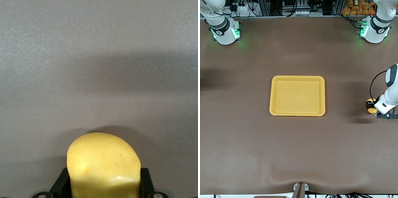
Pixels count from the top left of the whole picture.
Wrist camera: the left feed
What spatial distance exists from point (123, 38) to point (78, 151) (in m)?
0.086

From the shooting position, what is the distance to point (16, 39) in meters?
0.153

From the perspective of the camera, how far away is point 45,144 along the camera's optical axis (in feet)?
0.538

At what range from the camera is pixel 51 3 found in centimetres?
14.8

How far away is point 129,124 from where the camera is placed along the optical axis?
0.159m

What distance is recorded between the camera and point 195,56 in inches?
5.85

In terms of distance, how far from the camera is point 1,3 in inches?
5.90

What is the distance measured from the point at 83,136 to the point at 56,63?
57mm

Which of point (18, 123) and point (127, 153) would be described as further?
point (18, 123)

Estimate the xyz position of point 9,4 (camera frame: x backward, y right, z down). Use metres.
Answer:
(-0.150, -0.061, -0.065)

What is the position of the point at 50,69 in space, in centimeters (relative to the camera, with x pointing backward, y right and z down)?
(-15.5, -3.5, -2.1)

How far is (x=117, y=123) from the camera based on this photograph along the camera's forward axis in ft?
0.523

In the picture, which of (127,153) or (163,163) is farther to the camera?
(163,163)

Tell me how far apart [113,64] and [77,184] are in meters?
0.086

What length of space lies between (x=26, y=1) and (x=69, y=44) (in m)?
0.040

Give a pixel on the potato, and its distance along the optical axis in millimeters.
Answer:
[102, 178], 127 millimeters

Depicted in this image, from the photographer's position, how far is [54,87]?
0.515ft
